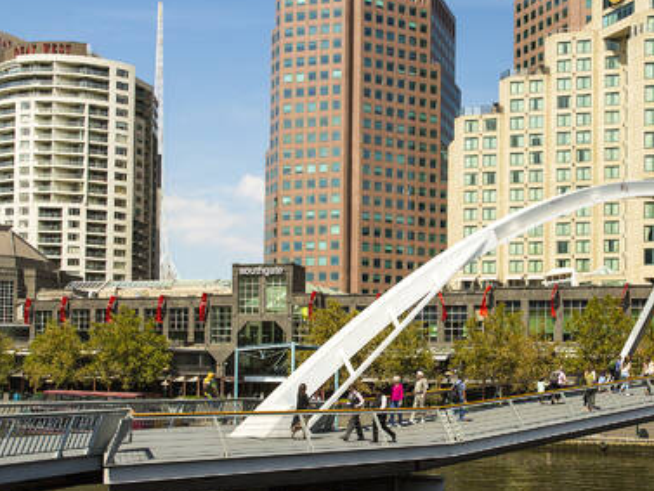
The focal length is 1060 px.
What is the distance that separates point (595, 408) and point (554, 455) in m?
37.3

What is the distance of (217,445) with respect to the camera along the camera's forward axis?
26774 mm

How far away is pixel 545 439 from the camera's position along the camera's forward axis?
3326cm

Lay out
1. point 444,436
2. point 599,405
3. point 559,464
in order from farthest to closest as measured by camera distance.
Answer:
point 559,464 → point 599,405 → point 444,436

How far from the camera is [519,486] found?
54.1 m

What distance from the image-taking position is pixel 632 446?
7213cm

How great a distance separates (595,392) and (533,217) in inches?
287

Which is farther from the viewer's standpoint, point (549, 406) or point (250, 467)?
point (549, 406)

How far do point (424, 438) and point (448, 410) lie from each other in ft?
4.53

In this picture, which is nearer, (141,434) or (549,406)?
(141,434)

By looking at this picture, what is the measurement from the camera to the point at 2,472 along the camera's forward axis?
23.4m

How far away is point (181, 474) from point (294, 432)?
165 inches

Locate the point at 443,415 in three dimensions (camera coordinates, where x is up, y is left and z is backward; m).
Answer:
(-4.98, -3.40, -30.73)

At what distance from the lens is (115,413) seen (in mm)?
25546

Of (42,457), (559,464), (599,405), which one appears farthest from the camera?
(559,464)

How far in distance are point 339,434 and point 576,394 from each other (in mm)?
10803

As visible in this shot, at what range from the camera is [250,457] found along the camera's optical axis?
26.0 meters

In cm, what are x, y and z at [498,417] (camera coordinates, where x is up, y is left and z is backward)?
(-533, -532, -3244)

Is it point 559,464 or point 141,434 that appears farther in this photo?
point 559,464

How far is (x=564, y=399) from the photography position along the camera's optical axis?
35.4m

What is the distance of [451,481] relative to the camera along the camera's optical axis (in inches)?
2216

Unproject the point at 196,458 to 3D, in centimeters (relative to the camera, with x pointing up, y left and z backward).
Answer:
(-503, 303, -2532)

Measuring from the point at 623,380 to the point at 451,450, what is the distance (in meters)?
10.4
